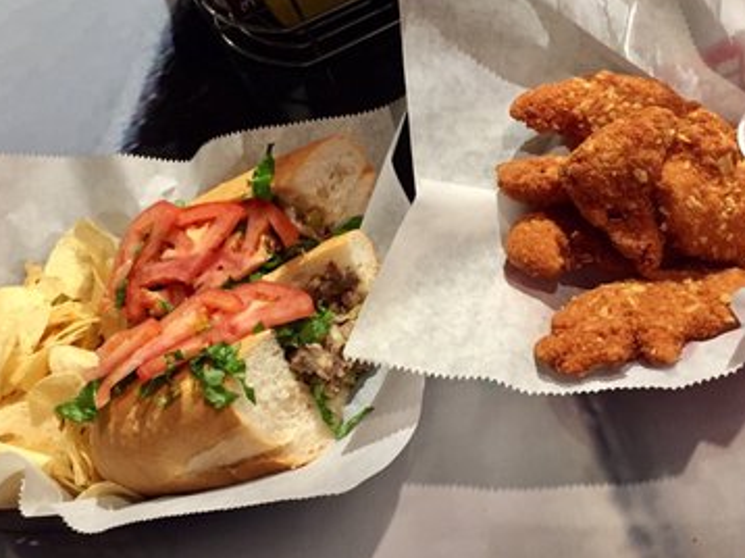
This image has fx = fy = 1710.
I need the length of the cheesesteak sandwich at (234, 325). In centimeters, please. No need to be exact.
approx. 19 centimeters
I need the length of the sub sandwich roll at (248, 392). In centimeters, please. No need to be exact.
approx. 15 centimeters
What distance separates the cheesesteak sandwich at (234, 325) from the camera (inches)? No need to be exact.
approx. 31 inches
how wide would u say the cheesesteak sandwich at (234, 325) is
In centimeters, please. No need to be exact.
approx. 14 centimeters
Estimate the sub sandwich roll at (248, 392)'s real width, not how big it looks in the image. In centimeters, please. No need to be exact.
approx. 7 centimeters
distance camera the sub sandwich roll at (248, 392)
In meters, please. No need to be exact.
approx. 0.77 meters
